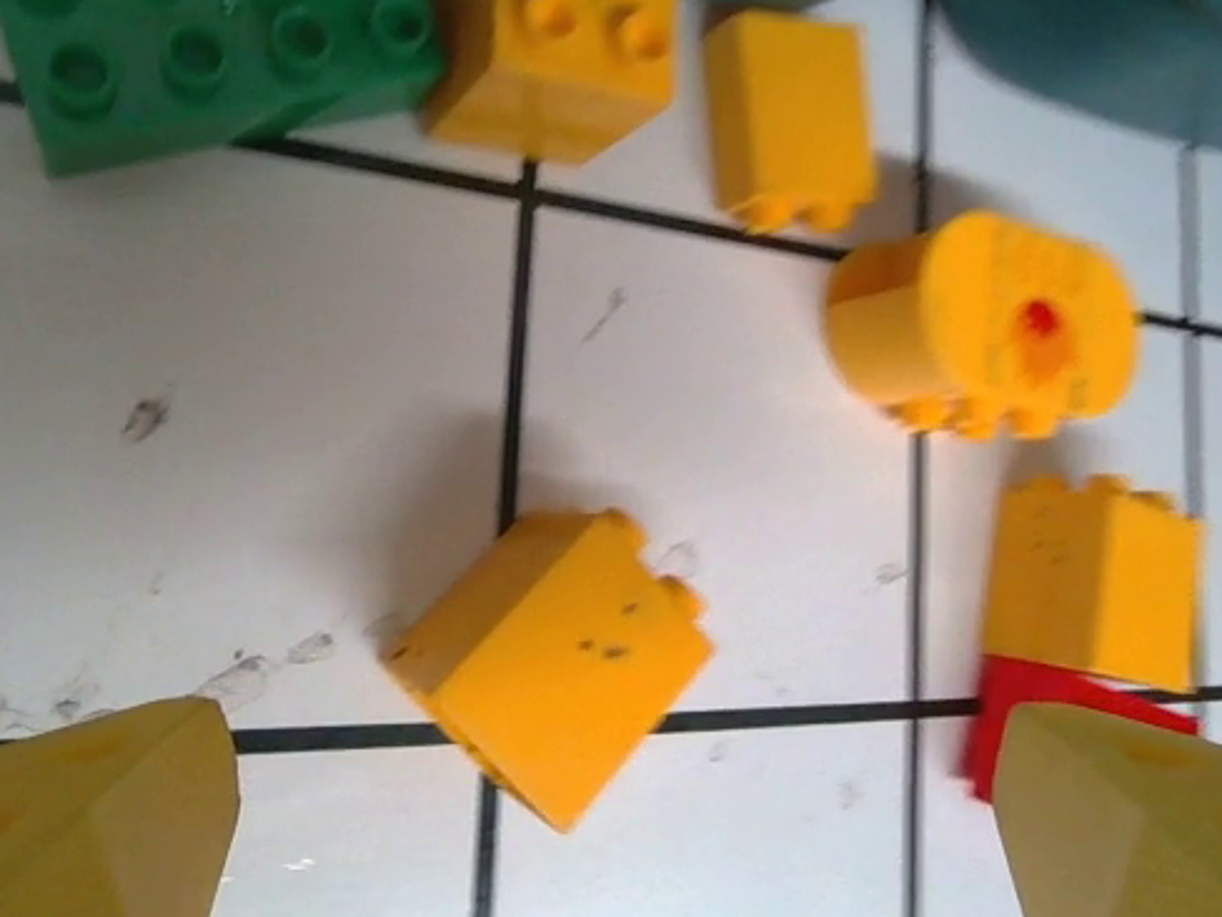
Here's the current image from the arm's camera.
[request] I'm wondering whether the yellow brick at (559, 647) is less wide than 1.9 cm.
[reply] No
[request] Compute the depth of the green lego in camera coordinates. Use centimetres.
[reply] 14.3
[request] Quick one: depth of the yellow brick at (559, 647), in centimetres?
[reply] 15.3
